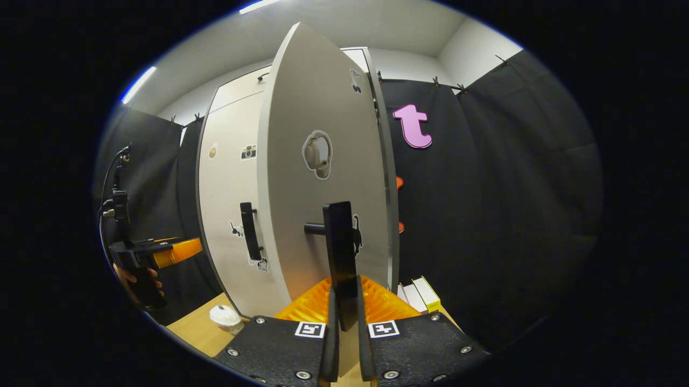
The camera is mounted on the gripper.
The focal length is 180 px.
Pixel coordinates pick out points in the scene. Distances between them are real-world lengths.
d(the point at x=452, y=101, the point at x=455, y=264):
77.2 centimetres.
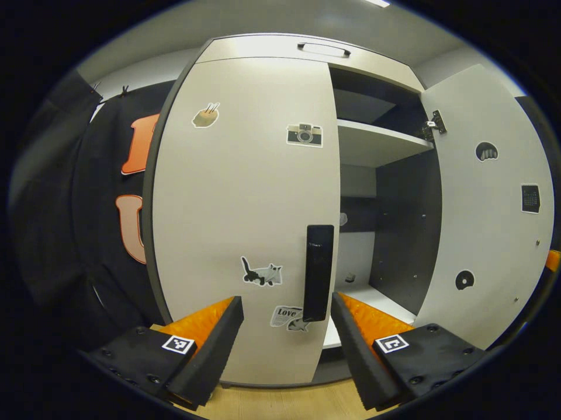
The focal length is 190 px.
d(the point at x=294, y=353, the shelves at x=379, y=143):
49.2 centimetres.
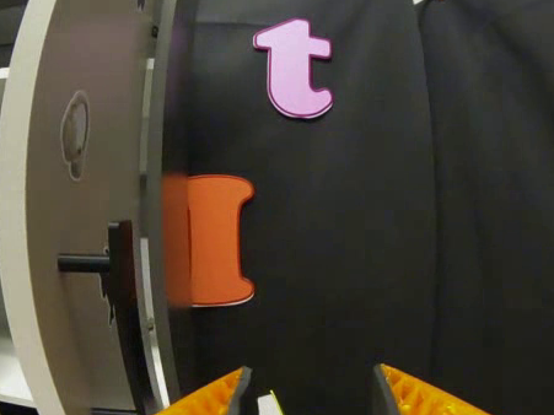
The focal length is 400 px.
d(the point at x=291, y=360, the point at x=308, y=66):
57.1 centimetres.
